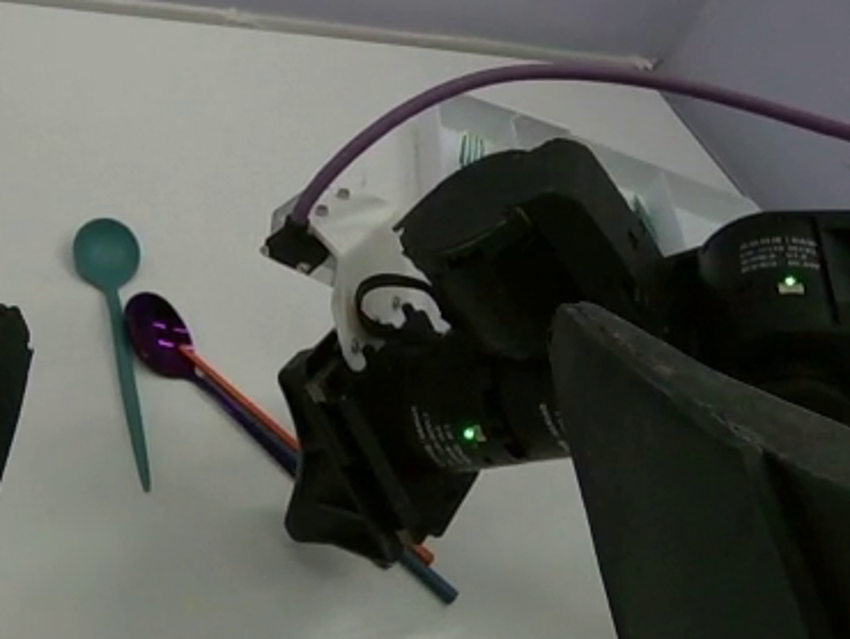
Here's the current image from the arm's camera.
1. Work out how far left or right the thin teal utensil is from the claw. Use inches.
4.8 in to the left
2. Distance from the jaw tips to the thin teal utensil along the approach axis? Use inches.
9.7 in
